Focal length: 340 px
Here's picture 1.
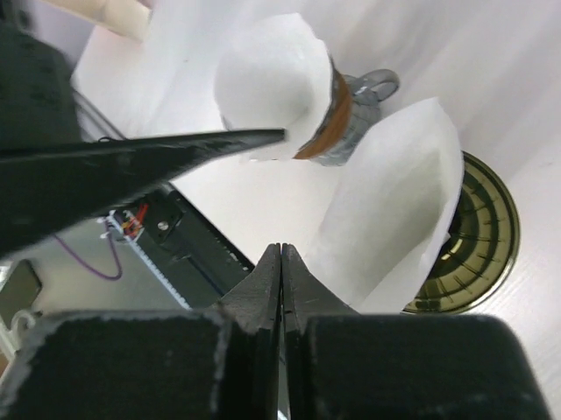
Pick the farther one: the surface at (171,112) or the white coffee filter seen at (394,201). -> surface at (171,112)
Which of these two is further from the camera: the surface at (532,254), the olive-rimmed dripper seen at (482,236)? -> surface at (532,254)
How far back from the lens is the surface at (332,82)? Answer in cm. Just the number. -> 25.3
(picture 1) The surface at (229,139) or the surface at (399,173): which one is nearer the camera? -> surface at (229,139)
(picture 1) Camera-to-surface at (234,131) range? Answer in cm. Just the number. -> 11.8
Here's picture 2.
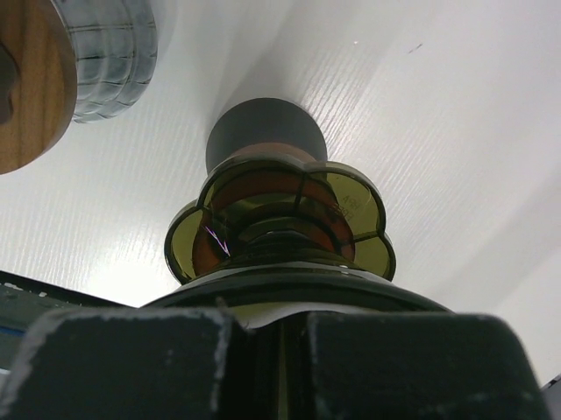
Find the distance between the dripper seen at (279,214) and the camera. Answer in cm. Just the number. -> 12.3
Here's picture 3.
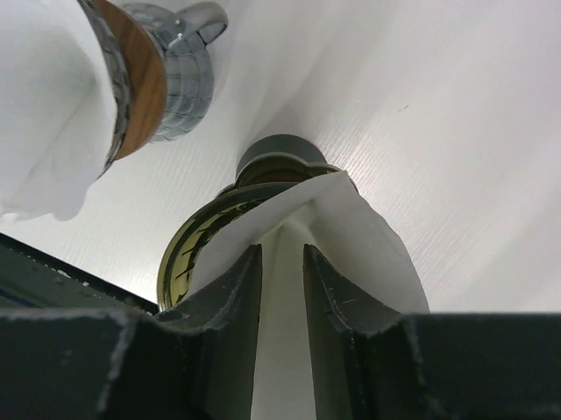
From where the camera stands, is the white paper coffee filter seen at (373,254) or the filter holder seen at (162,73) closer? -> white paper coffee filter
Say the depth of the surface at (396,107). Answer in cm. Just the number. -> 31.4
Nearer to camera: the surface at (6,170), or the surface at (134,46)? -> surface at (6,170)
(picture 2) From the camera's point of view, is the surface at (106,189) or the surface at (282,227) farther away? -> surface at (106,189)
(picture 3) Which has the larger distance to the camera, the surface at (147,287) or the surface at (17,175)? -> surface at (147,287)
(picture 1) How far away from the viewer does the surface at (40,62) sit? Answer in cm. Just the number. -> 11.4
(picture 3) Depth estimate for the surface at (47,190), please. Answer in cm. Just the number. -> 16.1
